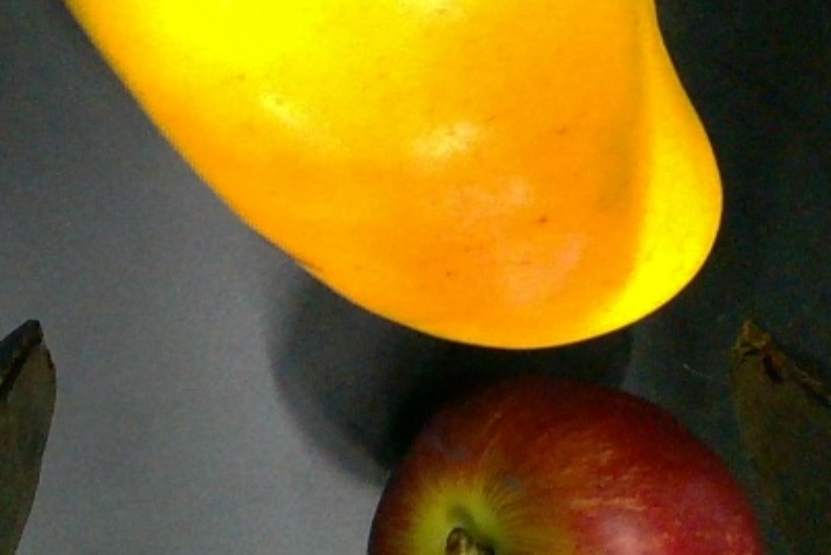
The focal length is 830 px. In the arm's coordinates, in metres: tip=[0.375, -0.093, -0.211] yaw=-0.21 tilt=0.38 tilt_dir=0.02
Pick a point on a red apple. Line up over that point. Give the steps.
Red apple: at (566, 522)
Going straight down, the gripper lands at: (343, 303)
Gap right in the picture ≈ 0.038 m
Gap up in the picture ≈ -0.047 m
Picture right, in the arm's axes = (cos(yaw), sin(yaw)) = (cos(-0.21), sin(-0.21)) = (0.978, -0.208)
Picture up, in the arm's axes = (-sin(yaw), cos(yaw)) = (0.208, 0.978)
Move = gap right · picture right + gap up · picture up = 0.038 · (0.978, -0.208) + (-0.047) · (0.208, 0.978) = (0.027, -0.054) m
Goal = tip + move = (0.375, -0.093) + (0.027, -0.054) = (0.402, -0.147) m
Length of the move = √(0.027² + (-0.054)²) = 0.060 m
Lined up to begin with (within 0.02 m)? 0.060 ≥ 0.02, so no
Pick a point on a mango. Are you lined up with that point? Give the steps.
Mango: at (368, 1)
Going straight down, the gripper lands at: (343, 303)
Gap right in the picture ≈ -0.003 m
Gap up in the picture ≈ 0.041 m
Picture right, in the arm's axes = (cos(yaw), sin(yaw)) = (cos(-0.21), sin(-0.21)) = (0.978, -0.208)
Picture up, in the arm's axes = (-sin(yaw), cos(yaw)) = (0.208, 0.978)
Move = gap right · picture right + gap up · picture up = -0.003 · (0.978, -0.208) + 0.041 · (0.208, 0.978) = (0.006, 0.041) m
Goal = tip + move = (0.375, -0.093) + (0.006, 0.041) = (0.381, -0.052) m
Length of the move = √(0.006² + 0.041²) = 0.041 m
Lined up (within 0.02 m)? 0.041 ≥ 0.02, so no
